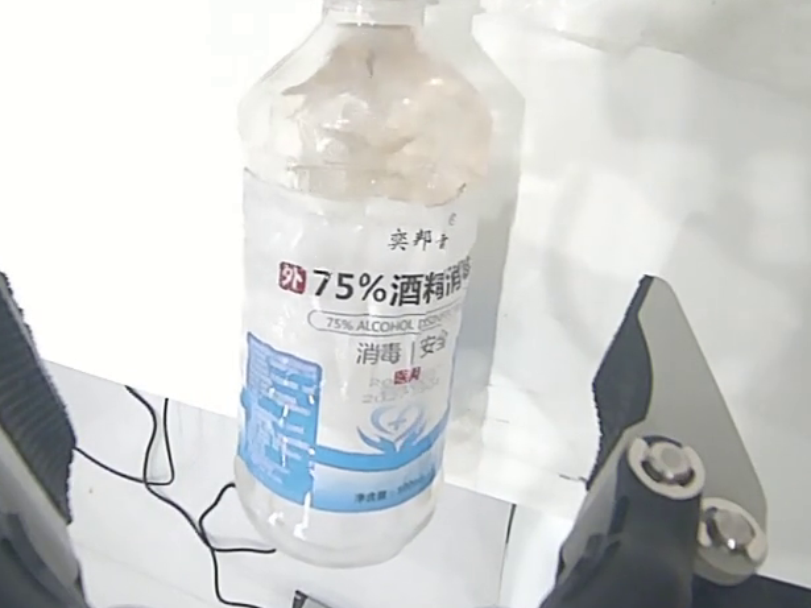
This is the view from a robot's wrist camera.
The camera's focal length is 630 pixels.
gripper aperture needed for the white-and-blue label, in cm?
5.3
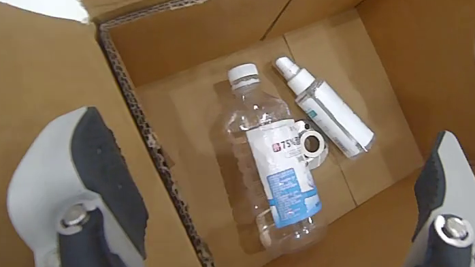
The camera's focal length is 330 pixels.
gripper aperture needed for the blue-and-white label, in cm?
4.4
